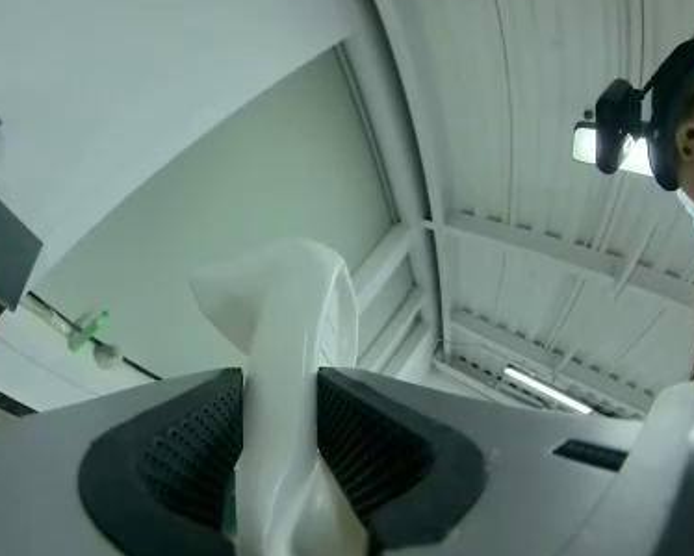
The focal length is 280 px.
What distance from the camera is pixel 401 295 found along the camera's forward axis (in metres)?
3.184

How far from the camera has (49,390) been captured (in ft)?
2.465

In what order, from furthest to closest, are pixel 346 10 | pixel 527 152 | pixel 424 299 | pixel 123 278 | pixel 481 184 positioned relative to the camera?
pixel 424 299
pixel 481 184
pixel 527 152
pixel 346 10
pixel 123 278

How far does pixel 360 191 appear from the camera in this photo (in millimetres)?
1995

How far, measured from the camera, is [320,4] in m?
0.981

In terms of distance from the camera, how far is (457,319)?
12.554 ft

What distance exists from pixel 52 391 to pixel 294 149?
66.77 inches

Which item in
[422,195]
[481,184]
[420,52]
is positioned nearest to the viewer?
[420,52]

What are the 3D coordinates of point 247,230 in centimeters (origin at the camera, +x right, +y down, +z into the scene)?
(-51.6, -24.5, 138.9)

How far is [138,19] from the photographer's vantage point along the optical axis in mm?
504

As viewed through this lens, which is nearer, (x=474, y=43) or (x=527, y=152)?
(x=474, y=43)

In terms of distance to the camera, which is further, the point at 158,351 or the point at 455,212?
the point at 455,212

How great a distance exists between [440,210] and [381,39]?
135.0 centimetres

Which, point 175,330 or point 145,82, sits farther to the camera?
point 175,330

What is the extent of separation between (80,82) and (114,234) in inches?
24.03

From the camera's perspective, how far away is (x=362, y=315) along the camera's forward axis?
8.806 ft

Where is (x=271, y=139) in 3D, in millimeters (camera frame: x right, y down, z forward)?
(-361, -704, 1274)

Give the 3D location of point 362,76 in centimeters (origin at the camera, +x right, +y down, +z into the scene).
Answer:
(15.1, -120.3, 146.4)

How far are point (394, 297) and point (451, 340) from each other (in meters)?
1.950

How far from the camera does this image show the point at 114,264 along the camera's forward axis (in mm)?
920

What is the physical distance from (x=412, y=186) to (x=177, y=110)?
179.6 centimetres

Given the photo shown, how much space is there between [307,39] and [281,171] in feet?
2.241

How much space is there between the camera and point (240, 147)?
3.808ft
